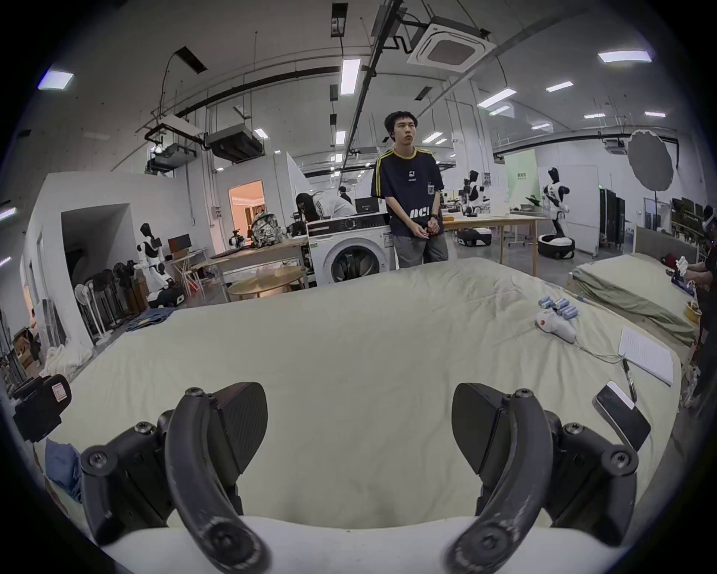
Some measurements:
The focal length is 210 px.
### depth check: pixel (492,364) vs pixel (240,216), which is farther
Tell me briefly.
It would be pixel (240,216).

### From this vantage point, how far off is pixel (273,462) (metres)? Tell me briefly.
Roughly 0.23 m.

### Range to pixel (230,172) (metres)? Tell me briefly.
It's about 5.07 m away.

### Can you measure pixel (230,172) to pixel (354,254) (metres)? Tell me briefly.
That's roughly 6.13 m.

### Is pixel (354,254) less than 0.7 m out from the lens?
No.

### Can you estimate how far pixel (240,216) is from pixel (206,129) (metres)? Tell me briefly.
Just about 3.03 m.

